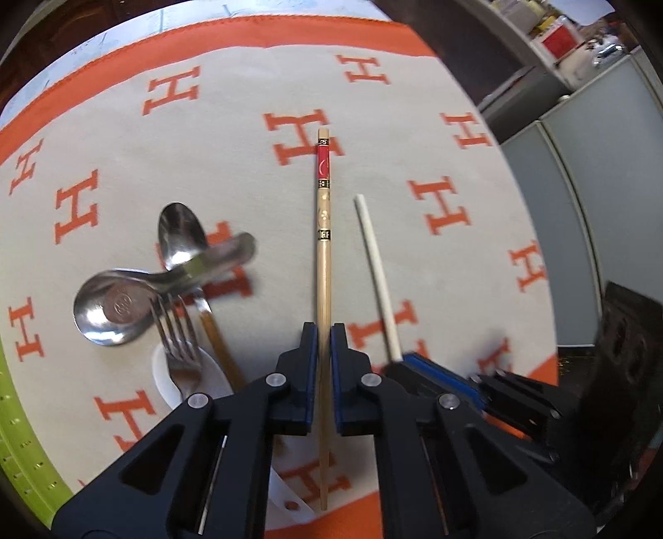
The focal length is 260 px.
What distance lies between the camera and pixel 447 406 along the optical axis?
0.06m

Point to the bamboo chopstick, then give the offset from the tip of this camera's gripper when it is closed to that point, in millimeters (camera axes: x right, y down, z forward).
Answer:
(323, 232), offset (0, -51, 13)

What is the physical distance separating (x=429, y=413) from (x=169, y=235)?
139 mm

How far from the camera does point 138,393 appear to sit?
104 mm

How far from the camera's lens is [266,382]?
0.07 meters

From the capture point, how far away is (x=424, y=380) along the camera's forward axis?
4.58 inches

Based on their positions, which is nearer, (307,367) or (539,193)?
(307,367)

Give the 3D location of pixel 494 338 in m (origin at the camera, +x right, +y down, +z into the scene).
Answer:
(0.140, 0.063, 0.170)

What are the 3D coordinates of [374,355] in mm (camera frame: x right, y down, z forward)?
(30, 56, 144)

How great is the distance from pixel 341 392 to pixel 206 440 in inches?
1.75

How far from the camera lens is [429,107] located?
20.2 centimetres

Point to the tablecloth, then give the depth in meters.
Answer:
(232, 137), 0.146 meters

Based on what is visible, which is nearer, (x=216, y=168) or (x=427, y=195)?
(x=216, y=168)

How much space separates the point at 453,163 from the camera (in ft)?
0.63

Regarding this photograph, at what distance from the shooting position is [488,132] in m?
0.21

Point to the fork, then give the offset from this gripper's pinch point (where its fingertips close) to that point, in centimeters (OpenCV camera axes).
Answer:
(176,328), offset (-7.7, 0.0, -1.7)

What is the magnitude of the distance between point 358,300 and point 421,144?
14.1 cm

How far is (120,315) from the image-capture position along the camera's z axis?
4.17 inches

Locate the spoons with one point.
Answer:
(124, 303)

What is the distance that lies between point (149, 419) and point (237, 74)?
0.25 meters
